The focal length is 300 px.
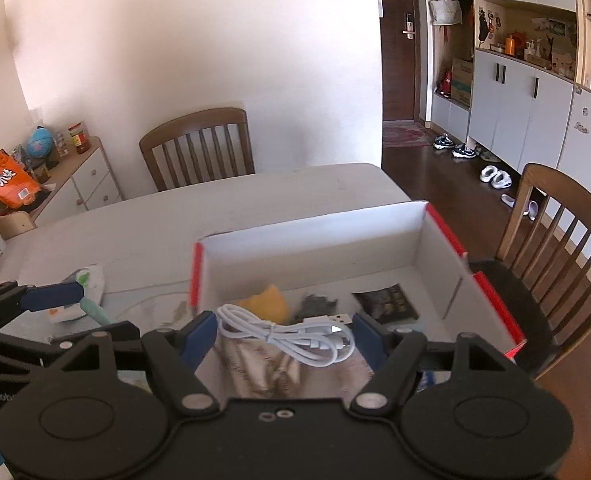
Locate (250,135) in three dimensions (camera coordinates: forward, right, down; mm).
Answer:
(1198, -190, -446)

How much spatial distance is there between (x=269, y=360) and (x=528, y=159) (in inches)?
84.13

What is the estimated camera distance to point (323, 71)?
1.06 m

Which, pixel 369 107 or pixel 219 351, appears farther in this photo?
pixel 369 107

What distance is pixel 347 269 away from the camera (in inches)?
14.99

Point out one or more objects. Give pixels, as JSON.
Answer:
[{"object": "coiled white USB cable", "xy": [288, 332]}]

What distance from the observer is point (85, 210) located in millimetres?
929

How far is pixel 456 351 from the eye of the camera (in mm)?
75

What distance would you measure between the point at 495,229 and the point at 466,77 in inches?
53.40

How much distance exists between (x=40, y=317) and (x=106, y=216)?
0.972 feet

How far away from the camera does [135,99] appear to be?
0.99 metres

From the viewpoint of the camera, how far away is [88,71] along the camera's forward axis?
0.85 metres

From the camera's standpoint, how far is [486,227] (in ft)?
5.00

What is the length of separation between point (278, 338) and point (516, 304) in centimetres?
81.0

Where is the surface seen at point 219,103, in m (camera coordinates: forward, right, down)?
(1.088, -0.305, -0.556)

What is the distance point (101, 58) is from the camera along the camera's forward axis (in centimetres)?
83.7

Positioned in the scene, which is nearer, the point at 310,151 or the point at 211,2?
the point at 211,2

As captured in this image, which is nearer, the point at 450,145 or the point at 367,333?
the point at 367,333
